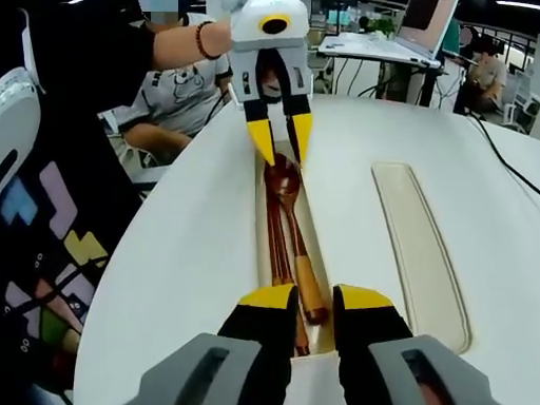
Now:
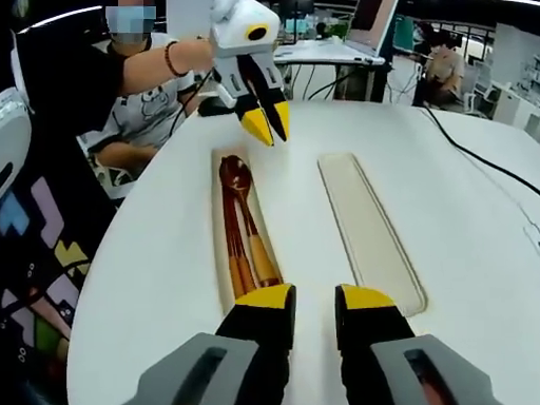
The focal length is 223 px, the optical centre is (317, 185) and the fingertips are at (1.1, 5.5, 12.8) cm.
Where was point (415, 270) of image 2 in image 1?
[463, 300]
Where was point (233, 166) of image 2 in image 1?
[280, 166]
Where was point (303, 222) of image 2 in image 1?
[357, 239]
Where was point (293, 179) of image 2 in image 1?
[346, 185]
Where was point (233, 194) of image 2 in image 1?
[279, 201]
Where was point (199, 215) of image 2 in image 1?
[234, 218]
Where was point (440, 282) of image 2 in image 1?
[485, 313]
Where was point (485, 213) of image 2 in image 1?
[529, 243]
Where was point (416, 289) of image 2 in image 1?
[462, 323]
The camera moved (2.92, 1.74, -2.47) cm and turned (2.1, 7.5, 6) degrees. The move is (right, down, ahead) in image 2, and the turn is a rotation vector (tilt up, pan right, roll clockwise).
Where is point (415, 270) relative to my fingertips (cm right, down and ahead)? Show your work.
Same point in image 1: (463, 300)
Lens distortion: too large to triangulate
Depth by eye ≈ 17.9 cm
Right of the camera ≈ 9.0 cm
Down from the camera ≈ 7.8 cm
From the fingertips = (right, down, depth) - fingertips = (9.0, 7.8, 17.9) - (1.1, 5.5, 12.8) = (7.9, 2.3, 5.1) cm
Is that point where the fingertips would close? no
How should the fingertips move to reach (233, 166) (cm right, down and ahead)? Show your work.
Same point in image 1: (280, 166)
Lens distortion: too large to triangulate
Depth by eye ≈ 26.1 cm
Right of the camera ≈ -10.3 cm
Down from the camera ≈ -2.4 cm
From the fingertips = (right, down, depth) - fingertips = (-10.3, -2.4, 26.1) - (1.1, 5.5, 12.8) = (-11.4, -7.9, 13.3) cm
Is that point where the fingertips would close? no
